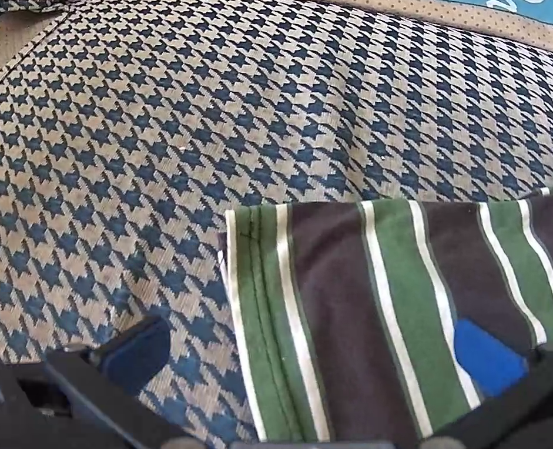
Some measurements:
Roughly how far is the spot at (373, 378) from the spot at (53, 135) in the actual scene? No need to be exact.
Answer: Close to 27 cm.
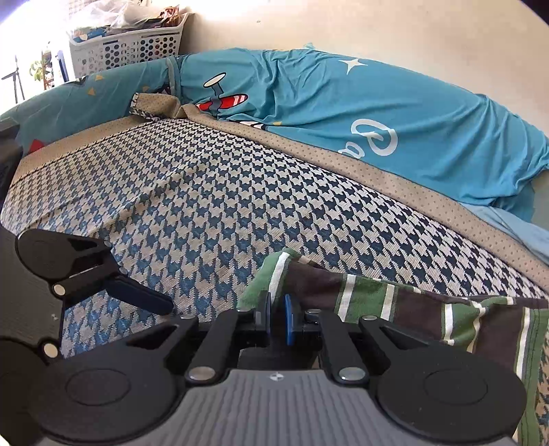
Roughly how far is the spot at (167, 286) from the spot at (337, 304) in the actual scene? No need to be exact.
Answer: Close to 14 cm.
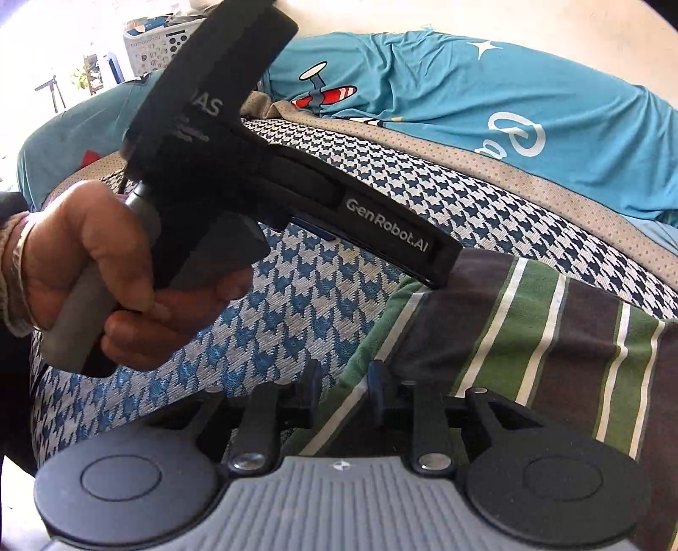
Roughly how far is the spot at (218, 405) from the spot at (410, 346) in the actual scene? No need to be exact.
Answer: Close to 10 cm.
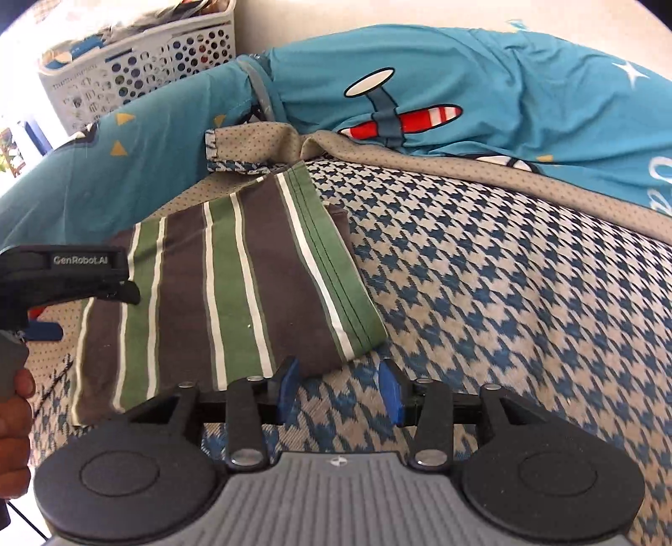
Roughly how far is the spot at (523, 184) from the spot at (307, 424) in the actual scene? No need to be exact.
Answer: Close to 29 cm.
